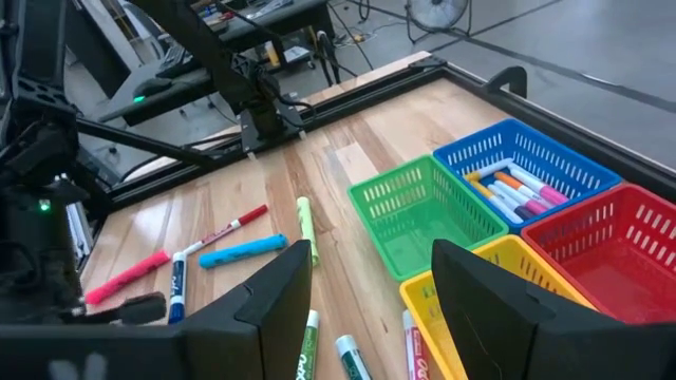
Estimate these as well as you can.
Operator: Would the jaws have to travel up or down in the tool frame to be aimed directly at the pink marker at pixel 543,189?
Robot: For pointing at the pink marker at pixel 543,189, the required vertical shift in the end effector's frame is down.
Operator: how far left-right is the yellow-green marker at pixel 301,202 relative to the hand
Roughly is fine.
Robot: It's 6 cm to the left.
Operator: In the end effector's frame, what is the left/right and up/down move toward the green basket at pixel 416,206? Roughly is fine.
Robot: To center the green basket at pixel 416,206 on the tool axis, the gripper moves 9 cm to the right and 11 cm down.
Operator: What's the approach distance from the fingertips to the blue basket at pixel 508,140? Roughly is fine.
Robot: Approximately 33 cm.
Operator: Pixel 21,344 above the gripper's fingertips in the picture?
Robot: No.
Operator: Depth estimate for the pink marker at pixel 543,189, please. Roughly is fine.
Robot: Somewhere near 37 cm.
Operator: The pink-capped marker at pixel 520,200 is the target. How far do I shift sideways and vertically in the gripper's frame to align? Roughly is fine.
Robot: The gripper should go 19 cm to the right and 8 cm down.
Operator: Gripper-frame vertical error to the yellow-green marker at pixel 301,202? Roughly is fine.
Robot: Move the gripper 13 cm down.
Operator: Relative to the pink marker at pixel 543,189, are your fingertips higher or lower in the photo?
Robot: The fingertips are lower in the photo.
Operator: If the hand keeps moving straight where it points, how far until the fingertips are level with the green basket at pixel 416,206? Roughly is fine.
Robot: The green basket at pixel 416,206 is 30 cm ahead.
